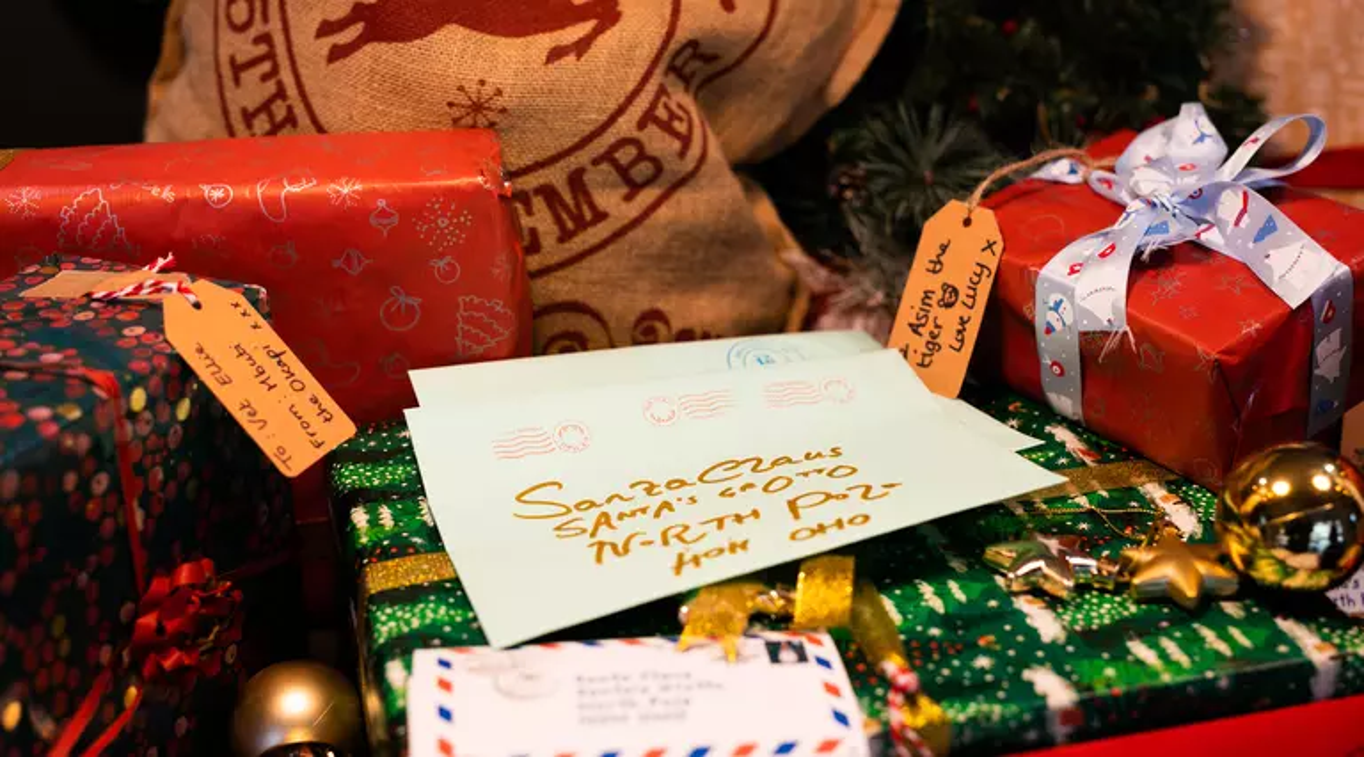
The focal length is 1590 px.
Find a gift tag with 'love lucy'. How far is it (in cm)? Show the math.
Location: (947, 295)
Edge pixels: (929, 390), (965, 203)
Apparent size = √((965 − 929)² + (390 − 203)²) = 190 px
Actual size ≈ 7.5 cm
Distance = focal length × actual size / apparent size = 1590 × 7.5 / 190 = 62.8 cm
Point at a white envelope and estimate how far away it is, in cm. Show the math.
Location: (689, 484)
Edge pixels: (434, 516), (1057, 478)
Apparent size = √((1057 − 434)² + (516 − 478)²) = 624 px
Actual size ≈ 21.1 cm
Distance = focal length × actual size / apparent size = 1590 × 21.1 / 624 = 53.8 cm
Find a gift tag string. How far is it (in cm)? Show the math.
Location: (1032, 164)
Edge pixels: (967, 199), (1114, 159)
Apparent size = √((1114 − 967)² + (199 − 159)²) = 152 px
Actual size ≈ 6.1 cm
Distance = focal length × actual size / apparent size = 1590 × 6.1 / 152 = 63.8 cm
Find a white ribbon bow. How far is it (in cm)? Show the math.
Location: (1208, 217)
Edge pixels: (1045, 267), (1336, 260)
Apparent size = √((1336 − 1045)² + (267 − 260)²) = 291 px
Actual size ≈ 10.7 cm
Distance = focal length × actual size / apparent size = 1590 × 10.7 / 291 = 58.5 cm
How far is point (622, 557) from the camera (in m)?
0.498
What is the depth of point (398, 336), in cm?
60.6
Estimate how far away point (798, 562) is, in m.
0.510
